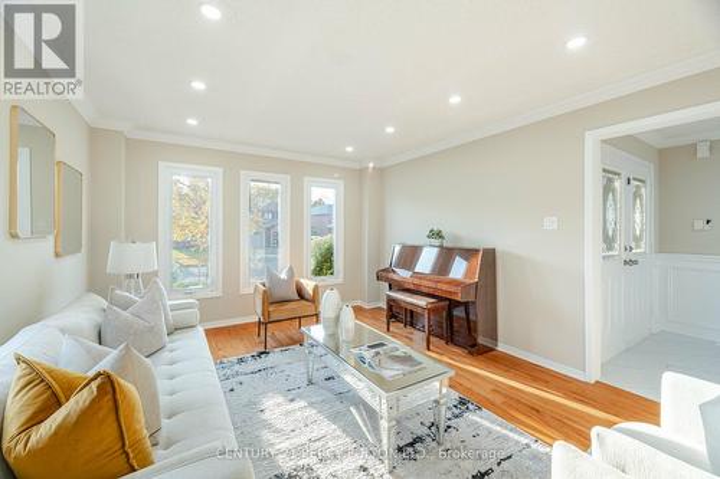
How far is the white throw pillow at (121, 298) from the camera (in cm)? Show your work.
Edge pixels: (109, 290), (138, 300)
Real size ~ 23.4 cm
Size in the image = sqrt((138 - 109)**2 + (300 - 290)**2) = 31 px
Focal length ~ 310 px
Depth = focal length * real size / size in the image = 310 * 23.4 / 31 = 234.0 cm
